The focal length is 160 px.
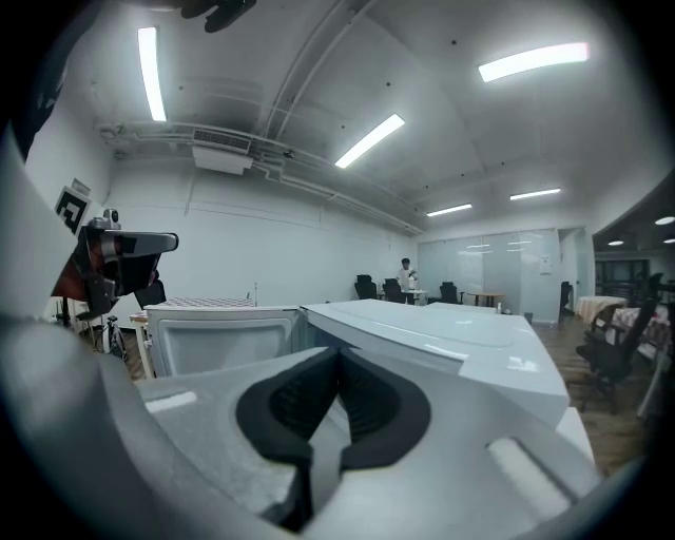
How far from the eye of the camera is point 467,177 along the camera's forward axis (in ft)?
10.752

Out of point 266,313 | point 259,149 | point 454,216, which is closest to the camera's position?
point 266,313

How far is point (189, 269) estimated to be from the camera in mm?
2163

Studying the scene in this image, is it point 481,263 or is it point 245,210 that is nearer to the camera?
point 245,210

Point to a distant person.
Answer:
[406,276]

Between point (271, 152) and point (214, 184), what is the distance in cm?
123.8

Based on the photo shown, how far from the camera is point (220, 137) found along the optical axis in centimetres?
164.5

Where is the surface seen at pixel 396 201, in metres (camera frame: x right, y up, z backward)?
(1.954, 2.226, -4.957)

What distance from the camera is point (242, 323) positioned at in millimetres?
319

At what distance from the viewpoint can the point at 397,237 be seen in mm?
5338

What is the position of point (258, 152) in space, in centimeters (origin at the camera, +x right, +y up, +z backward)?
(-140.3, 205.5, -228.6)

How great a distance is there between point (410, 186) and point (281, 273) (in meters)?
4.382

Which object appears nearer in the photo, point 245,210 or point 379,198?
point 245,210

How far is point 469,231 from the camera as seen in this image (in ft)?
13.577

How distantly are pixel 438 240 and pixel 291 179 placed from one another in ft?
16.612

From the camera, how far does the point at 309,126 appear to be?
7.557 feet

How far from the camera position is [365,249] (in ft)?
14.583

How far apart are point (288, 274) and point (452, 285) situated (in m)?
4.832
